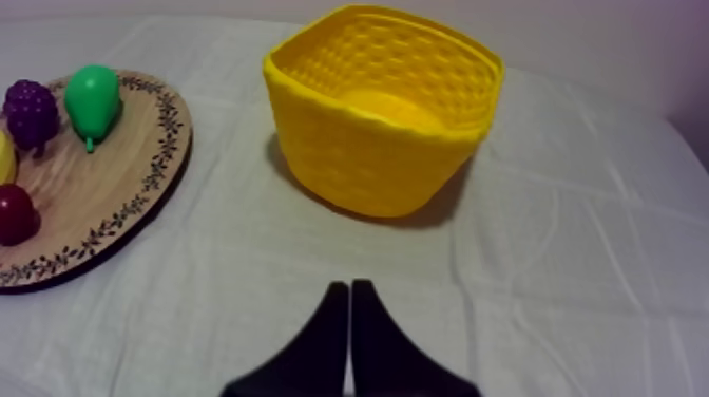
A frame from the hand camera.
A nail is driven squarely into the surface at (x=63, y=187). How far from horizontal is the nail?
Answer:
87 deg
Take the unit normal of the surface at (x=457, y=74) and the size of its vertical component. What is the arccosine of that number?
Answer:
82 deg
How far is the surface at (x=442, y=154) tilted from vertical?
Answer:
8 deg
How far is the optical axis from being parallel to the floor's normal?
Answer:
44 deg
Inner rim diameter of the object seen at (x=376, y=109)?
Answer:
22 centimetres
